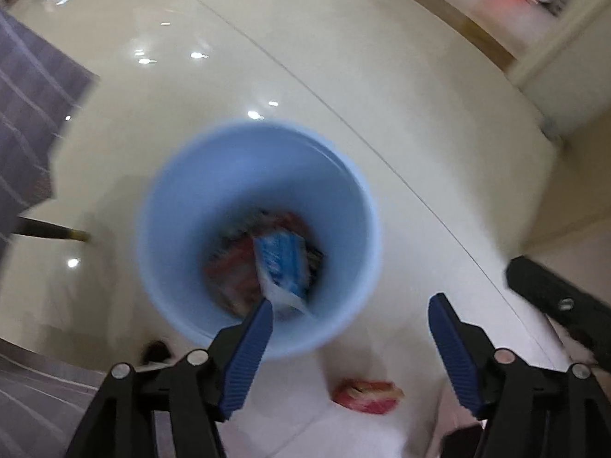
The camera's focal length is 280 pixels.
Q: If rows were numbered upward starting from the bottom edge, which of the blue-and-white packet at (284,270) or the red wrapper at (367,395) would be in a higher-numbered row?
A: The blue-and-white packet.
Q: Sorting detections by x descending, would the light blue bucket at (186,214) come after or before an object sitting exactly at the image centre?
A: After.
